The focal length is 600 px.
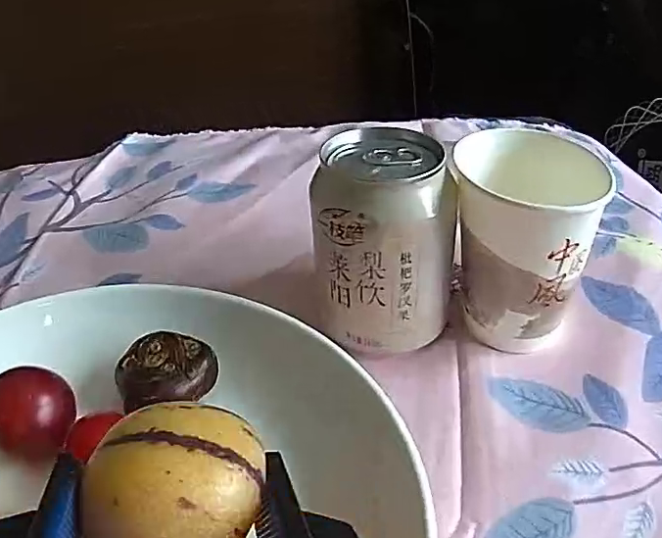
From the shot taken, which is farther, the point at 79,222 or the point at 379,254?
the point at 79,222

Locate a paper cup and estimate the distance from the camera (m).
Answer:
(526, 239), 0.233 m

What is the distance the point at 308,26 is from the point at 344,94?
12.8 cm

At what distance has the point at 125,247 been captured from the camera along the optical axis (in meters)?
0.355

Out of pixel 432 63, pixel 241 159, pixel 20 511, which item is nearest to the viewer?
pixel 20 511

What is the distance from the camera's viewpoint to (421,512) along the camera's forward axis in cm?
17.5

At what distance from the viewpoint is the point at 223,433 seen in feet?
0.354

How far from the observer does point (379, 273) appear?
25.0 centimetres

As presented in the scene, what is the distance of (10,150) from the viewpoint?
0.987 meters

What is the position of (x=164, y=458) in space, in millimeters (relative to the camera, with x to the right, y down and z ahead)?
(-28, 33, 98)

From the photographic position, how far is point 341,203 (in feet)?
0.795

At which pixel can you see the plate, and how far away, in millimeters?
(325, 435), 218 millimeters

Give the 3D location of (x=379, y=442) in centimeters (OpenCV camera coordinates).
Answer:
(1.8, 5.9, 20.3)

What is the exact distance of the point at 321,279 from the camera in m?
0.274

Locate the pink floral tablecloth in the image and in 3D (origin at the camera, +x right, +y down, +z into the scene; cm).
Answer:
[657, 435], at (14.2, 6.4, 22.2)

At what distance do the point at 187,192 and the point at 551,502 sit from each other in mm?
301

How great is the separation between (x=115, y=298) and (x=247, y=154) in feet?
0.670

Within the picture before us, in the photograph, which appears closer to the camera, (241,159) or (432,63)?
(241,159)

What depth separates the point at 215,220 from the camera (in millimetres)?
375

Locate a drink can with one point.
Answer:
(384,249)

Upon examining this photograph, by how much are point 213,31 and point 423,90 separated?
351 mm
